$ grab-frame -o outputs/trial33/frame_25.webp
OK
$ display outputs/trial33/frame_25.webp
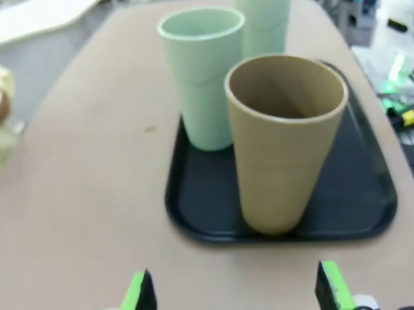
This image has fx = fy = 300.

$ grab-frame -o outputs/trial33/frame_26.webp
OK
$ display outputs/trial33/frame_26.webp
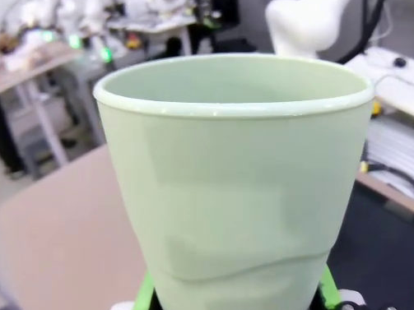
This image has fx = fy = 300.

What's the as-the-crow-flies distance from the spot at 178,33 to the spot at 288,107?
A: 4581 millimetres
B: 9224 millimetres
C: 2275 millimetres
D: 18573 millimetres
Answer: C
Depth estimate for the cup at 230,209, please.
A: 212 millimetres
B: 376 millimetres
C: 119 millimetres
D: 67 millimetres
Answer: D
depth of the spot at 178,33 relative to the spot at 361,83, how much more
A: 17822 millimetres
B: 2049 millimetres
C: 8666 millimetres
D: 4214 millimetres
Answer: B
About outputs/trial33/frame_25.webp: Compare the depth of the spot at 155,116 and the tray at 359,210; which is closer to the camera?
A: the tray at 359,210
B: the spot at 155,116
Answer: A
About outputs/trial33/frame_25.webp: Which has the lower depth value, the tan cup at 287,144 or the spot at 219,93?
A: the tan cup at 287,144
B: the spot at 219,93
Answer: A
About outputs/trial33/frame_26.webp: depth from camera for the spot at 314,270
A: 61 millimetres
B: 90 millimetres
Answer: B
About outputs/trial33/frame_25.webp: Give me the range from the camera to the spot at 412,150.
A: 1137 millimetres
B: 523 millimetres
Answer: B
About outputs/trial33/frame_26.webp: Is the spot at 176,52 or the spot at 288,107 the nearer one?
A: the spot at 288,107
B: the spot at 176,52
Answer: A
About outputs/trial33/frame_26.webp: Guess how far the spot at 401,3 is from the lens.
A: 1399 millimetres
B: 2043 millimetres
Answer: B
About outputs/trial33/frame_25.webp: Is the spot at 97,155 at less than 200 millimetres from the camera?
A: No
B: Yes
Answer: A
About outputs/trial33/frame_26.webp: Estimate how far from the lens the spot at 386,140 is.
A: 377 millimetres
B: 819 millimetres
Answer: B
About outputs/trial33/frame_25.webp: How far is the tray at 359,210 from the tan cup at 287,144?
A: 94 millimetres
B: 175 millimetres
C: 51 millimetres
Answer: B
